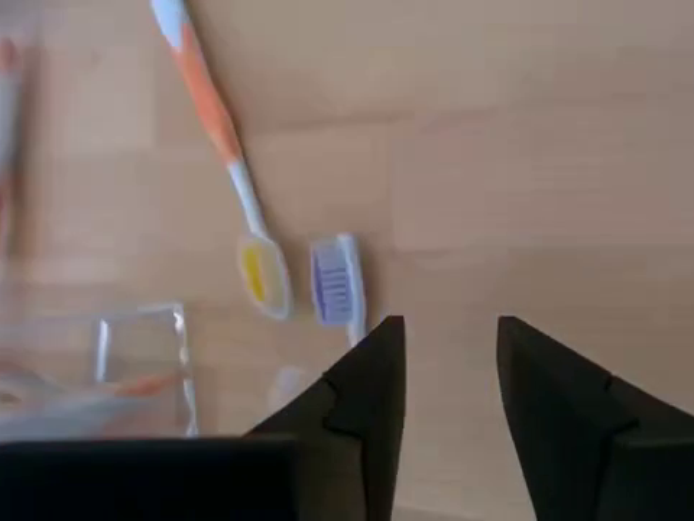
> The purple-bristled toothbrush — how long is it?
33mm
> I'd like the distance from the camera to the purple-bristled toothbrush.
174mm
